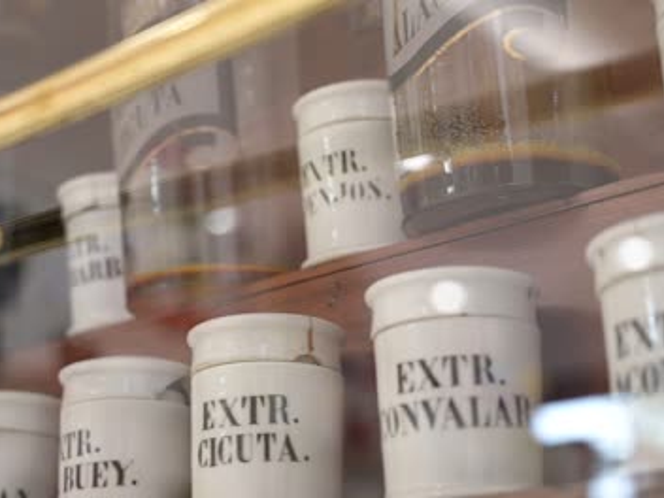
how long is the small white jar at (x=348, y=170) about 8.5 centimeters
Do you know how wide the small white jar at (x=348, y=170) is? about 4.7 centimeters
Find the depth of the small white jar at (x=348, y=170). about 109.5 centimeters
